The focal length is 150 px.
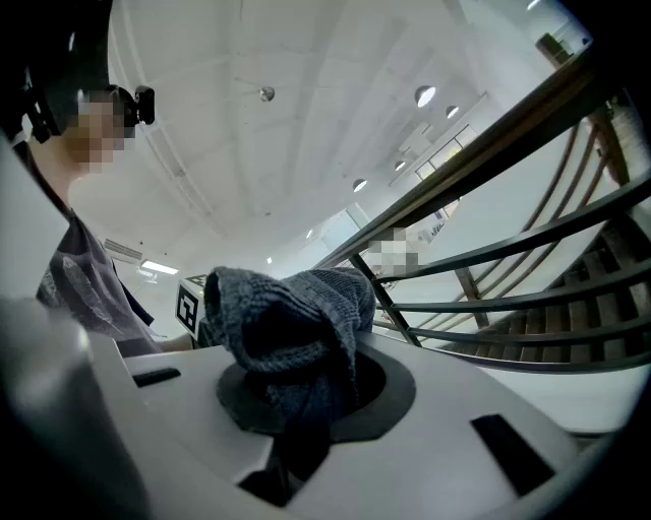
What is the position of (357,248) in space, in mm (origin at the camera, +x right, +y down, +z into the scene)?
(123, -31, 597)

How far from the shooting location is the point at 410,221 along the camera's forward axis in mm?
377

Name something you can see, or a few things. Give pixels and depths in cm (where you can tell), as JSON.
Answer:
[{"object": "handrail", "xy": [509, 123]}, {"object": "cloth", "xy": [290, 316], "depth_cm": 7.1}]

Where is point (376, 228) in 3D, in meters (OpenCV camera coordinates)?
(0.154, -0.086, 0.453)

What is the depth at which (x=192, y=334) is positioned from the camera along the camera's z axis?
0.531 ft

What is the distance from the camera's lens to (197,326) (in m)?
0.158

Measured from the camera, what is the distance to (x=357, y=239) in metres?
0.554

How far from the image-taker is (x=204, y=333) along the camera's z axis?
0.516 feet

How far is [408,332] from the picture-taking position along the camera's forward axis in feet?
2.345

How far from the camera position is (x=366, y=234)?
502mm

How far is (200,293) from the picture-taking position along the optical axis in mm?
165
